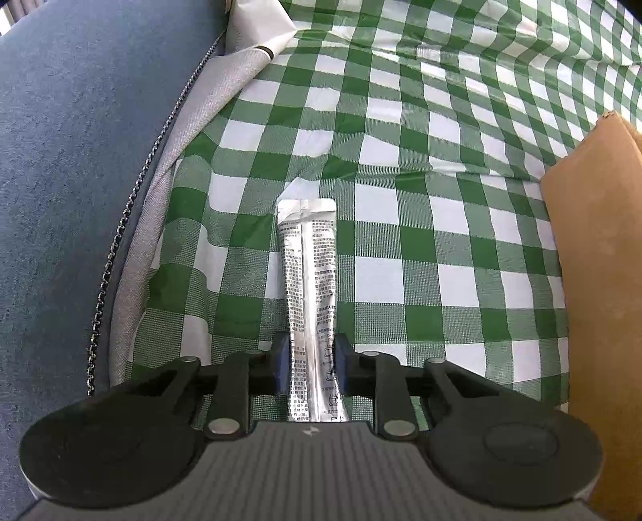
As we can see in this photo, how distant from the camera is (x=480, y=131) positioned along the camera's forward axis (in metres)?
0.256

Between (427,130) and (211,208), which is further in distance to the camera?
(427,130)

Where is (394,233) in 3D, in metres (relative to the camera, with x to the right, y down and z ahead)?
(0.058, -0.025, 0.207)

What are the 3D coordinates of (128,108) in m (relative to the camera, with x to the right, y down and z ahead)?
(-0.114, -0.099, 0.139)

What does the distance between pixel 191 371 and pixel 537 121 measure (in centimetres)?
45.3

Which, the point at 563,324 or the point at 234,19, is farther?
the point at 234,19

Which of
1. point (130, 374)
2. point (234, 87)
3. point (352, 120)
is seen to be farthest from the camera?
point (352, 120)

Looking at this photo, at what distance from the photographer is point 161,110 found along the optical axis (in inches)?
7.14

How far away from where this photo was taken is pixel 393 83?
0.265m

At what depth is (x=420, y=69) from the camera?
285mm

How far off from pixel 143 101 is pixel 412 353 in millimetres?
244

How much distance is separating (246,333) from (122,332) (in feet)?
0.254

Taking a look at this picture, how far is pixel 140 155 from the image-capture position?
0.550ft

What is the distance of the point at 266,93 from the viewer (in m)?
0.243

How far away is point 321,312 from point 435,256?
0.103 metres

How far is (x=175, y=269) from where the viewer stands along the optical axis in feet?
0.504

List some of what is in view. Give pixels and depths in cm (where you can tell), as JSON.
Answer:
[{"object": "long silver sachet", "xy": [307, 260], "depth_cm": 16.6}, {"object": "green-and-white checked cloth", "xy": [441, 160], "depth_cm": 23.8}, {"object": "cardboard box", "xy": [594, 280]}, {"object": "zipper", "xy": [122, 226], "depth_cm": 16.0}]

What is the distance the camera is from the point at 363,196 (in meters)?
0.215
